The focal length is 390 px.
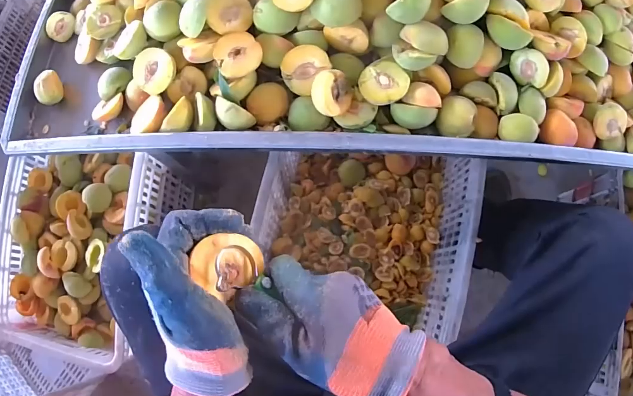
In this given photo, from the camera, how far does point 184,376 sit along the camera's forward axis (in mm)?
237

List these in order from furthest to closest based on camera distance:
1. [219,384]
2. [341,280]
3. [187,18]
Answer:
[187,18] > [341,280] > [219,384]

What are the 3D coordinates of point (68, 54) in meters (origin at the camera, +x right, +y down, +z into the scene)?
(-0.453, -0.264, 0.571)

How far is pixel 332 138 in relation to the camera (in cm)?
46.3

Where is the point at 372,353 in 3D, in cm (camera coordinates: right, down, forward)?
(3.8, 10.4, 24.5)

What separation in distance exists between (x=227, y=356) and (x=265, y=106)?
0.350 meters

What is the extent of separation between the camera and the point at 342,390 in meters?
0.243

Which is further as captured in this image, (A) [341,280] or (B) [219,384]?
(A) [341,280]

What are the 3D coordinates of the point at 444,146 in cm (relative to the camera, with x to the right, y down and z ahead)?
(15.7, -6.3, 45.8)

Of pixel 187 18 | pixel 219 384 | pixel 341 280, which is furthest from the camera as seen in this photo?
pixel 187 18

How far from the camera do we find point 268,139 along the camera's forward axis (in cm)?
46.8

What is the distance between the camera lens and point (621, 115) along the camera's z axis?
0.438m

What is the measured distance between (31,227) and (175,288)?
0.639m

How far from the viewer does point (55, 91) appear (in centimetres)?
51.6

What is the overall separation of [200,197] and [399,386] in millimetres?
760

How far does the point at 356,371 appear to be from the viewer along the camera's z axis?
240 millimetres

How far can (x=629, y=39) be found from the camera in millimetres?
444

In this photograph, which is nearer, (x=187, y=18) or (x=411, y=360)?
(x=411, y=360)

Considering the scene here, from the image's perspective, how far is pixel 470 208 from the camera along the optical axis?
0.612m

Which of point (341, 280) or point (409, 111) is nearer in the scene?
point (341, 280)

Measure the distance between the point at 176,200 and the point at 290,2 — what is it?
532mm

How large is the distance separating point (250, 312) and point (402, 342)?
110mm

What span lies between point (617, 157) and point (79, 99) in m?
0.868
